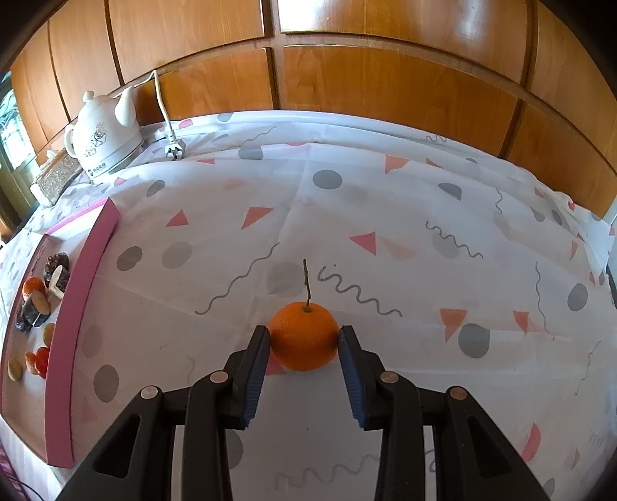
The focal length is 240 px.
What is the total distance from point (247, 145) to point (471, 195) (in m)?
0.290

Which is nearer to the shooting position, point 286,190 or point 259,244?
point 259,244

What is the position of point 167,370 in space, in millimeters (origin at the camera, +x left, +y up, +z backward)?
(91, -68, -131)

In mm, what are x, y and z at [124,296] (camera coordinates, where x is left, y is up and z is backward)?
(155, -24, -163)

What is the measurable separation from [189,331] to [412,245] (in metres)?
0.188

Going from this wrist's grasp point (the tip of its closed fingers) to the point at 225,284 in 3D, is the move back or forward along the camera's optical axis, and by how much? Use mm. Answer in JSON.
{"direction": "forward", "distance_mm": 42}

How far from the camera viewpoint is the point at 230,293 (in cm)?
16.7

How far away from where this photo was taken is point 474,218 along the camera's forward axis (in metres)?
0.194

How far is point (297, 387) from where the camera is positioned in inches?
5.05

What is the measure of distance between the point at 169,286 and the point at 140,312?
0.033 metres

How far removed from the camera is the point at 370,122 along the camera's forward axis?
287 millimetres

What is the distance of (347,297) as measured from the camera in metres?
0.164

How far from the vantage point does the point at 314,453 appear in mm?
104

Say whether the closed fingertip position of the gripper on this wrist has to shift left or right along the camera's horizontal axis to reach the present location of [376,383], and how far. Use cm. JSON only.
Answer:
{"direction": "right", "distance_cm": 2.5}

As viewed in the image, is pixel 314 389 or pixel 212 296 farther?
pixel 212 296

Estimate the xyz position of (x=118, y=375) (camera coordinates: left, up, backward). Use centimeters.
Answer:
(13.7, -7.9, -12.4)

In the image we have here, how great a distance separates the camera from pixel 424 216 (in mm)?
207

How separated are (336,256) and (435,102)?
28.8 cm

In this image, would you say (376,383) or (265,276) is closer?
(376,383)

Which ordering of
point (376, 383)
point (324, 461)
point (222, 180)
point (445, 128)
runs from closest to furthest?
point (376, 383) → point (324, 461) → point (222, 180) → point (445, 128)

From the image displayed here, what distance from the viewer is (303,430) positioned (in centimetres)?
11.3

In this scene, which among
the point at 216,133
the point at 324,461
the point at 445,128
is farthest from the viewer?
the point at 216,133

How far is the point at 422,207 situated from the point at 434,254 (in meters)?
0.058

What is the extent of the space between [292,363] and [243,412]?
0.059m

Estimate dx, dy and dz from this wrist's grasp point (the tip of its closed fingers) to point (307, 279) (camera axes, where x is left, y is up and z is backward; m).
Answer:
(-0.003, 0.029, -0.045)

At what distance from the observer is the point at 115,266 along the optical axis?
0.596ft

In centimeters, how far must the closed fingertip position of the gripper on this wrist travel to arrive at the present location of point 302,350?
1.3
